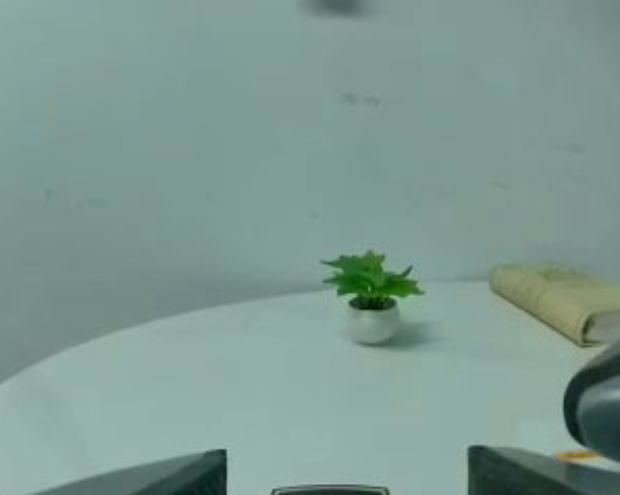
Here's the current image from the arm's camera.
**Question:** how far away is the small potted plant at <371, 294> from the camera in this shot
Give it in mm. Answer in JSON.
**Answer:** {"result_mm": 308}

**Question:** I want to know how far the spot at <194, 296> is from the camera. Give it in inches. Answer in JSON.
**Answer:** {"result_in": 22.5}

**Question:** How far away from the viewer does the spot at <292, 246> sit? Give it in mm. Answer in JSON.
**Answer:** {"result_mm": 553}

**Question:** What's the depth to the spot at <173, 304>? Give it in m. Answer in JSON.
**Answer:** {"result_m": 0.574}

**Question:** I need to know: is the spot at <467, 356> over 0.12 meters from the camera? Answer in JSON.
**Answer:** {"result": true}

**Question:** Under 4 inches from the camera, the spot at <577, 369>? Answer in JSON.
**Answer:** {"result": false}

